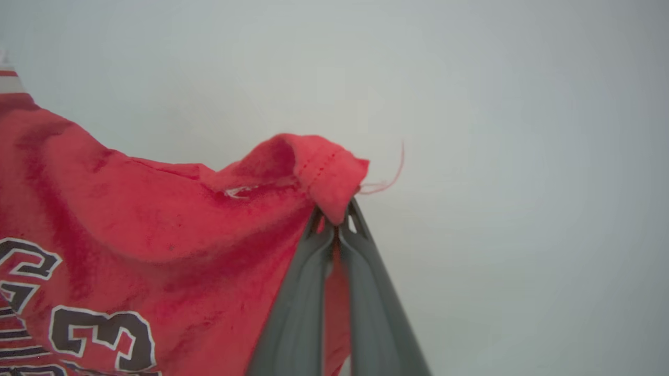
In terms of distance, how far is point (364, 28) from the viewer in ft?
1.169

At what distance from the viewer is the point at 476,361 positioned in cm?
41.0

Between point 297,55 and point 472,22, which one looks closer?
point 472,22

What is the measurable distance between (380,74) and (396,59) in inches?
1.16

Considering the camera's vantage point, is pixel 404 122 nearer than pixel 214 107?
Yes

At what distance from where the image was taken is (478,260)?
0.378 m

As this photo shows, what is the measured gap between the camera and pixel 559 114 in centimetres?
31.7

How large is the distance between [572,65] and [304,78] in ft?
1.136

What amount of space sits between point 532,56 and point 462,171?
164mm

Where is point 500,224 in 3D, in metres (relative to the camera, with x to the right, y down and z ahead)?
(0.240, 0.057, 0.360)

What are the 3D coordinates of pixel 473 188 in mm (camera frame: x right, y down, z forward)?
(197, 6, 357)

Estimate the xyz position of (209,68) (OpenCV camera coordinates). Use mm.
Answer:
(-199, -189, 413)

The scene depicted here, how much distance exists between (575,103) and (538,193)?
0.395 feet

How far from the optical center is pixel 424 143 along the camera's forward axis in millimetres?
360

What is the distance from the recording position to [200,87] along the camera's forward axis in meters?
0.422

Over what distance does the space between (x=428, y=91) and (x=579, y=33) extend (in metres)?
0.187

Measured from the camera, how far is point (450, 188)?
14.32 inches

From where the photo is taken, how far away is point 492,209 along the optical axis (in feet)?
1.171

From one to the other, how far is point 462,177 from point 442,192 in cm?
3.3

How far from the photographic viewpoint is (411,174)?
371 millimetres

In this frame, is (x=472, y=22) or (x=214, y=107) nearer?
(x=472, y=22)
